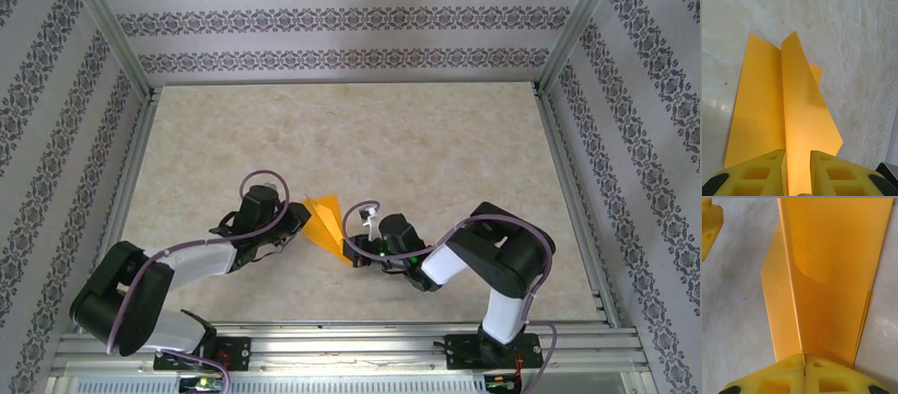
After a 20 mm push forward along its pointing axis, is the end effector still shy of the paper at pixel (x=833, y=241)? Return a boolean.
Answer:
True
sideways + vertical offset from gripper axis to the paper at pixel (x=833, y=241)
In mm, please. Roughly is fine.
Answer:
17 mm right, 47 mm up
